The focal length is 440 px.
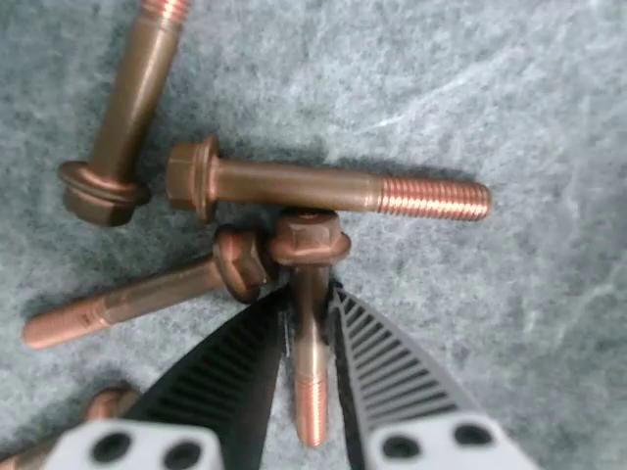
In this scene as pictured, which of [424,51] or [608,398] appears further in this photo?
[608,398]

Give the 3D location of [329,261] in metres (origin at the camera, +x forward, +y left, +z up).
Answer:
(0.102, -0.004, -0.006)

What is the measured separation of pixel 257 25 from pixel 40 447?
0.14 meters

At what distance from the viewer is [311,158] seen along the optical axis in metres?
0.11

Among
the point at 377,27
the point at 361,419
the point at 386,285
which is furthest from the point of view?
the point at 386,285

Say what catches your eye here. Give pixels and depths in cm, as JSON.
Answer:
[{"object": "loose bolts", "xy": [147, 289], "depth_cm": 11.5}, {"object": "held bolt", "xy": [310, 240], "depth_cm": 9.8}]

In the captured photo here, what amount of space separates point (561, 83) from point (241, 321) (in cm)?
9.3

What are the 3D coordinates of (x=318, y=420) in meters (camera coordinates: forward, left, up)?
(0.123, -0.001, -0.051)

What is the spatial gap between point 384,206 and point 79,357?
0.10m

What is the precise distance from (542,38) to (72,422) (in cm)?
16.6

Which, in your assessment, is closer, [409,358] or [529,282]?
[409,358]

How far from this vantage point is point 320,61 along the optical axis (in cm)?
10.1

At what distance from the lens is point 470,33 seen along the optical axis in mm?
99

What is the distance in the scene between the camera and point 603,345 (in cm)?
12.3

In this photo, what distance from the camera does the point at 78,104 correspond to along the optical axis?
10.5 cm

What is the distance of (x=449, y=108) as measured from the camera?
104 millimetres

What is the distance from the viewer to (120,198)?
101 mm

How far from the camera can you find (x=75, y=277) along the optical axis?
0.12 m
